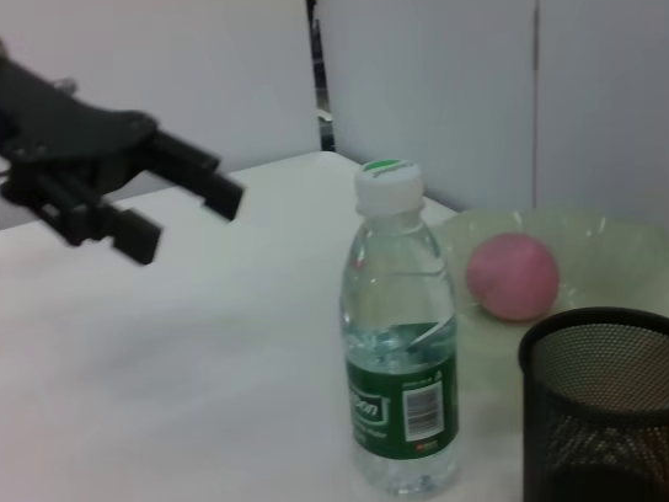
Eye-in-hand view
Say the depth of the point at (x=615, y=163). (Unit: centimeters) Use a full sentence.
The estimated depth of the point at (x=615, y=163) from the camera is 54.9 cm.
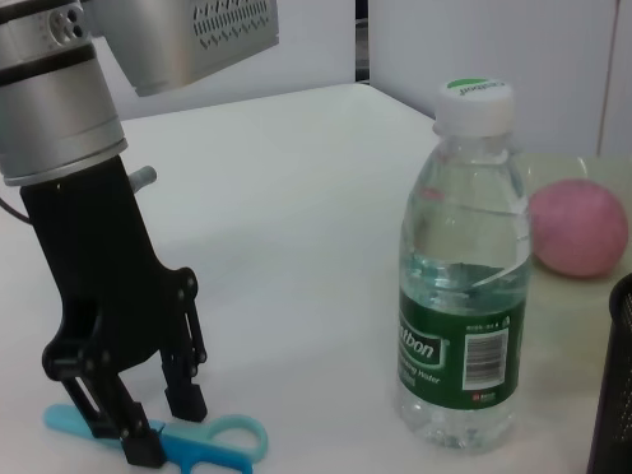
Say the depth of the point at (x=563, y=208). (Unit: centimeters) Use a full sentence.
The estimated depth of the point at (x=563, y=208) from the camera is 50.4 cm.
